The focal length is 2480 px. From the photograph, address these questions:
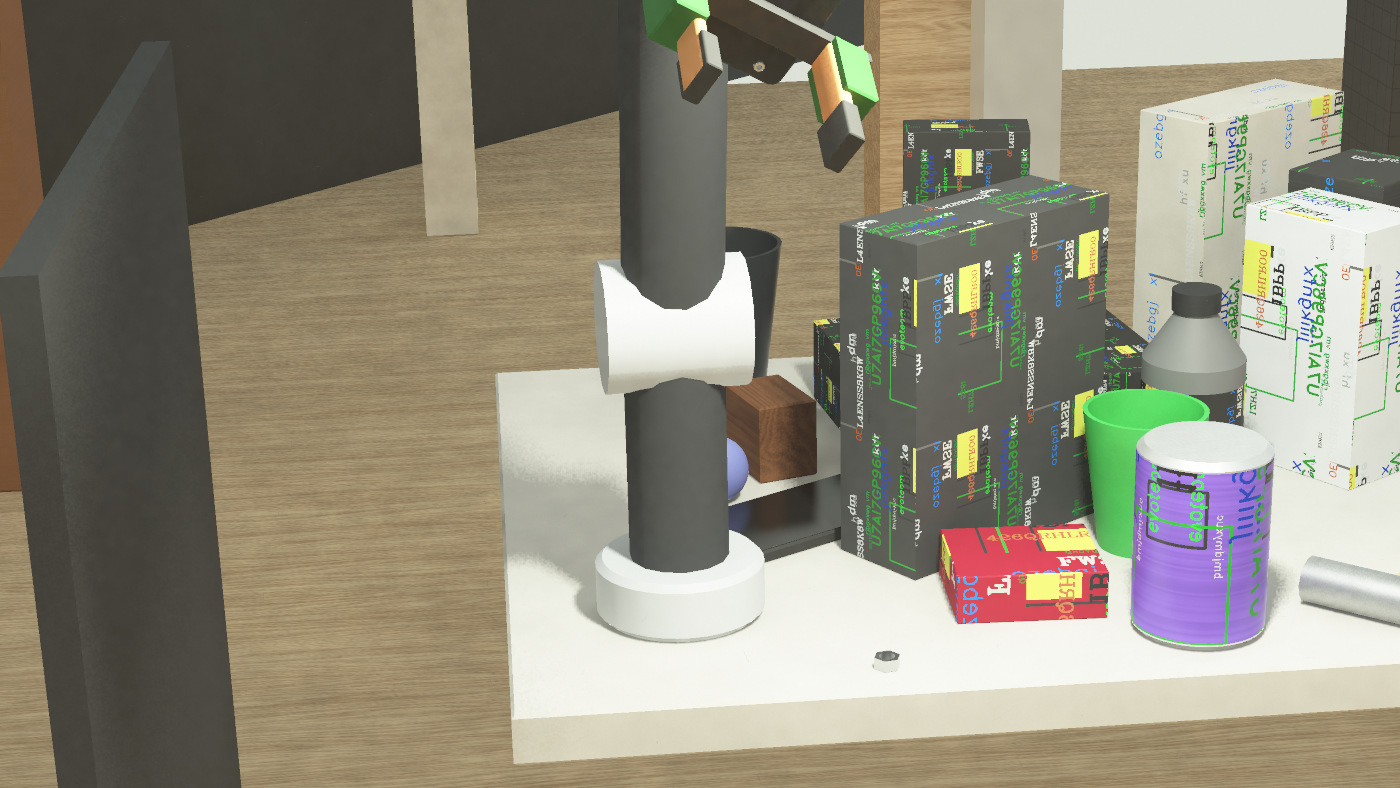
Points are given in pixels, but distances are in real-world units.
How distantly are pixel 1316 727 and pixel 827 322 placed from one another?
4.212 ft

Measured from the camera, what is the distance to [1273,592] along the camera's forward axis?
56.27 inches

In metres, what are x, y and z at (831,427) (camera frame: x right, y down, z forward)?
(0.091, 0.023, 1.709)

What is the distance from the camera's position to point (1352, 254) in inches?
60.26

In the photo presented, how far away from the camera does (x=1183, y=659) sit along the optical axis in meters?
1.35

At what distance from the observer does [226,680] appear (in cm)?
187.8

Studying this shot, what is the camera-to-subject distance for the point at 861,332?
4.733 ft

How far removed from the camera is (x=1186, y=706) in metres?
1.34

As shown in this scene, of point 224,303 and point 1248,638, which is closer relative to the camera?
point 1248,638

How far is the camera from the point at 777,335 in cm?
419.4

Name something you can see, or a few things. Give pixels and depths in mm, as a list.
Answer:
- box [1023,573]: 1391 mm

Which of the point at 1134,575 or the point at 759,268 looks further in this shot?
the point at 759,268

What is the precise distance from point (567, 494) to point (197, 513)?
12.29 inches

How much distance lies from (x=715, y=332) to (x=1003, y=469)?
0.24m

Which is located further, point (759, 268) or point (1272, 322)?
point (759, 268)

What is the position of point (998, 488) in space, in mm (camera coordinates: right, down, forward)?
(179, 57, 1484)

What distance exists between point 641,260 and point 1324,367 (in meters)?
0.49

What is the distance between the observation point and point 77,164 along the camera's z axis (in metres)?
1.40
